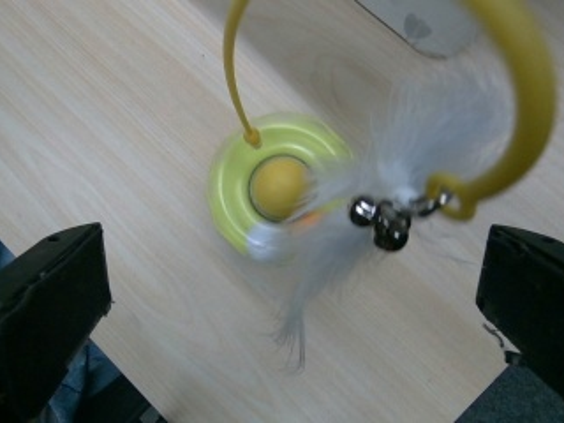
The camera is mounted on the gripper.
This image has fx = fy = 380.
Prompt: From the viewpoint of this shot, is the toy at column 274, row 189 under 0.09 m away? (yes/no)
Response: No.

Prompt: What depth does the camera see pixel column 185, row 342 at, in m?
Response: Its depth is about 0.261 m.

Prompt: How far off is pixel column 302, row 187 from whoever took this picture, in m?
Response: I'd say 0.199 m.

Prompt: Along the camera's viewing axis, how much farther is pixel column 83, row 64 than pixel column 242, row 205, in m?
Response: Just about 0.067 m.

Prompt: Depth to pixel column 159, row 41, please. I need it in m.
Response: Approximately 0.277 m.

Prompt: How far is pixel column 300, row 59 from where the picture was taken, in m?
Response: It's roughly 0.270 m from the lens.

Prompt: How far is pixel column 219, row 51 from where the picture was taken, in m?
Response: It's 0.274 m away.

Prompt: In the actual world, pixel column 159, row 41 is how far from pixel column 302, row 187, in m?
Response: They're about 0.170 m apart.

